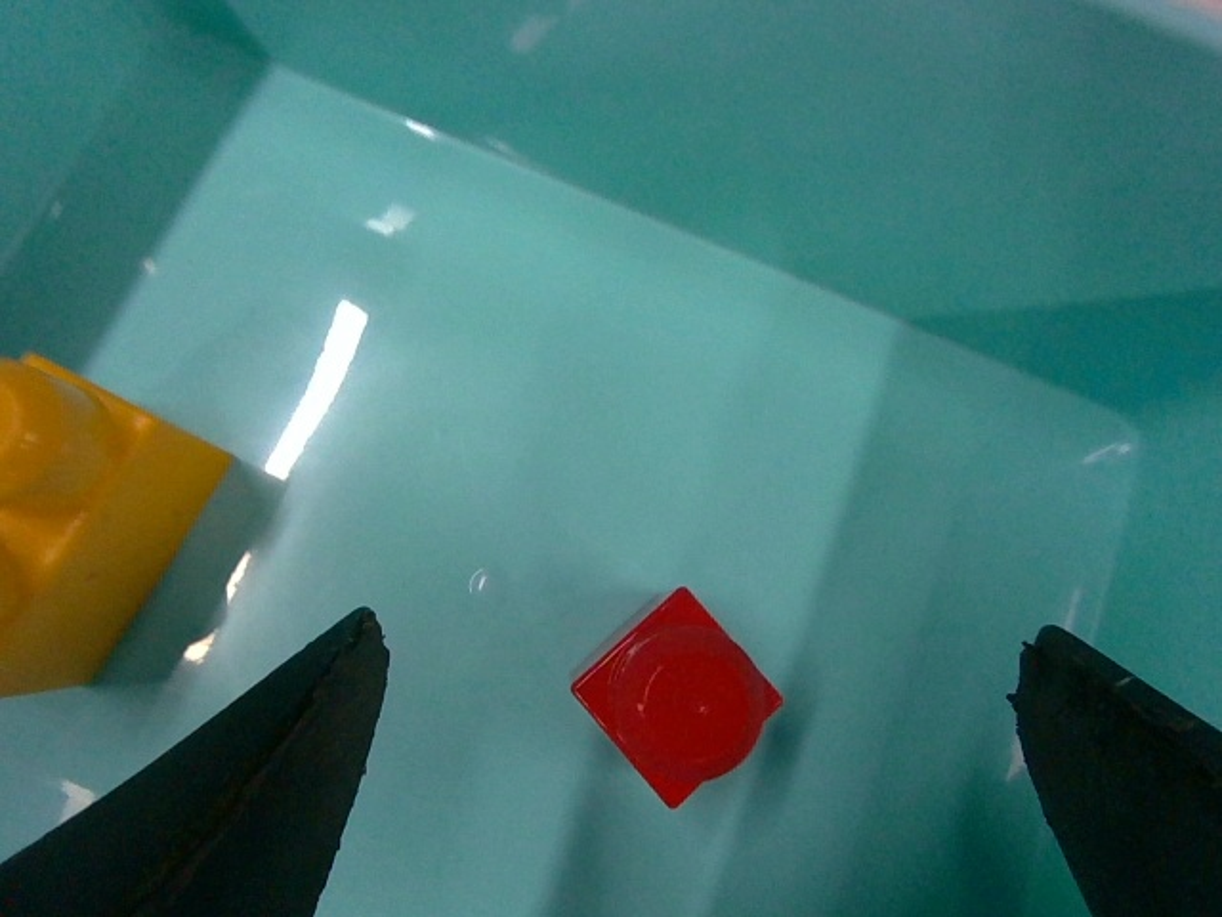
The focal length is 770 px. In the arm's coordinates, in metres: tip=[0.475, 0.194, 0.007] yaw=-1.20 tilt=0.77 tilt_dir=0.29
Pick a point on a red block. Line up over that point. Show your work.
Red block: pixel (676, 696)
Where the gripper would land: (661, 653)
Error right in the picture ≈ 0.002 m
Error up in the picture ≈ -0.007 m
Picture right, in the arm's axes = (cos(yaw), sin(yaw)) = (cos(-1.20), sin(-1.20)) = (0.362, -0.932)
Picture up, in the arm's axes = (-sin(yaw), cos(yaw)) = (0.932, 0.362)
Move = error right × picture right + error up × picture up = 0.002 × (0.362, -0.932) + (-0.007) × (0.932, 0.362) = (-0.006, -0.004) m
New position = tip + move = (0.475, 0.194) + (-0.006, -0.004) = (0.469, 0.190) m
Distance to move = √((-0.006)² + (-0.004)²) = 0.007 m
Already lined up (within 0.02 m)? 0.007 < 0.02, so yes
